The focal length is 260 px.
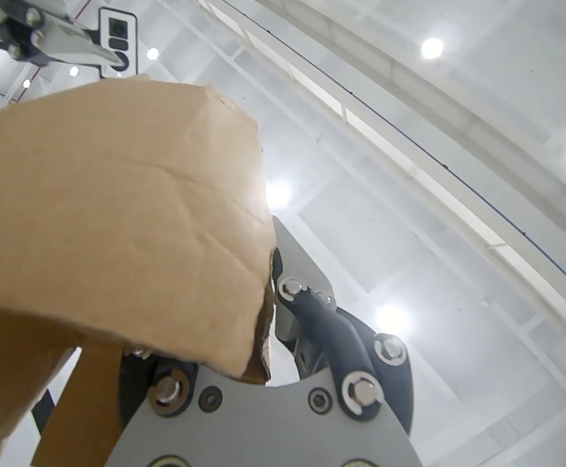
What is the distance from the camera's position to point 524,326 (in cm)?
540.8

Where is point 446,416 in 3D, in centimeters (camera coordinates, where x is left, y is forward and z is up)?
(-357.9, 579.1, -399.5)

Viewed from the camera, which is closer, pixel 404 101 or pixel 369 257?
pixel 404 101

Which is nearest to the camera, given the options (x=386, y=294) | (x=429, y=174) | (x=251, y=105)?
(x=429, y=174)

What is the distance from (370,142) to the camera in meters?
5.762

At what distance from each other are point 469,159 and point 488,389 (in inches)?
190.28

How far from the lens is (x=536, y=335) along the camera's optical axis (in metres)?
5.336

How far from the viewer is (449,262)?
5.893m

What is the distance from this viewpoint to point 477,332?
5714 mm

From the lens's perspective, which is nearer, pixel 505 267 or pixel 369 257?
pixel 505 267

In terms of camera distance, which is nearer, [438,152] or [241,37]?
[438,152]

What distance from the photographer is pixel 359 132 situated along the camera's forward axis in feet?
19.189

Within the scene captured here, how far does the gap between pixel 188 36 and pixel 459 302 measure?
35.402ft

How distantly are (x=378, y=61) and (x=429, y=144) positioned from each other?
210.3 centimetres

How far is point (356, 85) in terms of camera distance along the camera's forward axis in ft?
19.734

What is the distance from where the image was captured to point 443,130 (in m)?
5.318

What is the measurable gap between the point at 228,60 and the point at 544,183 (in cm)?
850.3

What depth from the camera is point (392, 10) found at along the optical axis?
5.543 metres

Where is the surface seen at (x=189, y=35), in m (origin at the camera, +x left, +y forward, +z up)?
(3.058, 7.796, 6.539)

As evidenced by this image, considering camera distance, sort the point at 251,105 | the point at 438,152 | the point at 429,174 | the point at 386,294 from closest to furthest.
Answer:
the point at 429,174 < the point at 438,152 < the point at 386,294 < the point at 251,105

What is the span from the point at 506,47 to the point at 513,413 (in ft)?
24.400

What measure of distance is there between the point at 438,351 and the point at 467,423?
161.8cm

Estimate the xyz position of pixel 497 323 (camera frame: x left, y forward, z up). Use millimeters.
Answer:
(-4505, 5596, -1896)
